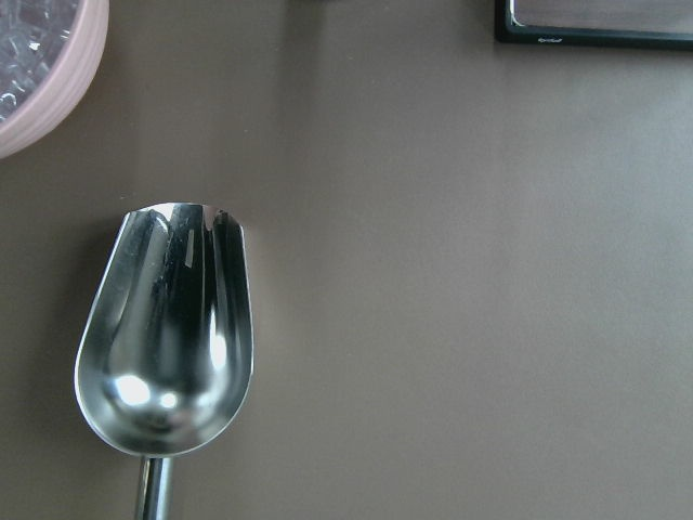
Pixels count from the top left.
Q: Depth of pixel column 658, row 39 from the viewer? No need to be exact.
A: 34cm
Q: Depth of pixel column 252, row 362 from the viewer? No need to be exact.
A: 29cm
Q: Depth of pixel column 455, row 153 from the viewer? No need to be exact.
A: 33cm
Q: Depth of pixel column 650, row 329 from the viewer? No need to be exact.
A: 35cm
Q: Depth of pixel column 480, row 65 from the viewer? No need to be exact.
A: 33cm
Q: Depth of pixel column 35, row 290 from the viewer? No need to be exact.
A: 31cm
